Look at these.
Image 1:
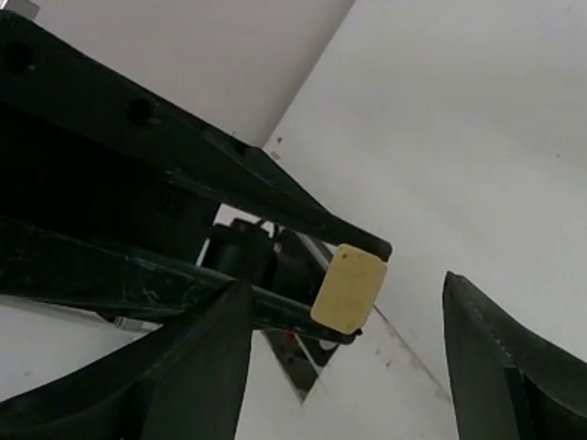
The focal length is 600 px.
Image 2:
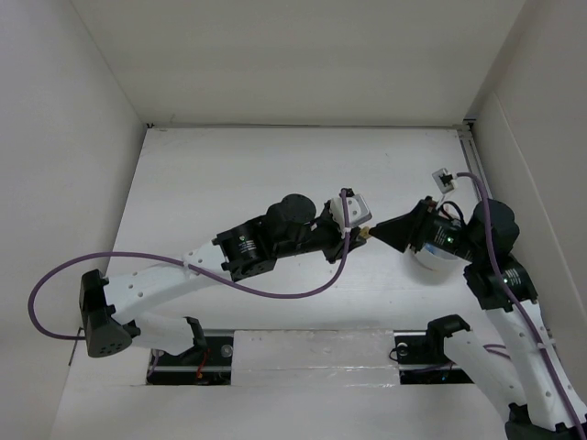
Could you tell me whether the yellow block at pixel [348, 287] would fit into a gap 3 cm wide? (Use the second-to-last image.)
Yes
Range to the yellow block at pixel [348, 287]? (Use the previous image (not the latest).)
16.3 cm
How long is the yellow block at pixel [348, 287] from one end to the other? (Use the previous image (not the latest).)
2.3 cm
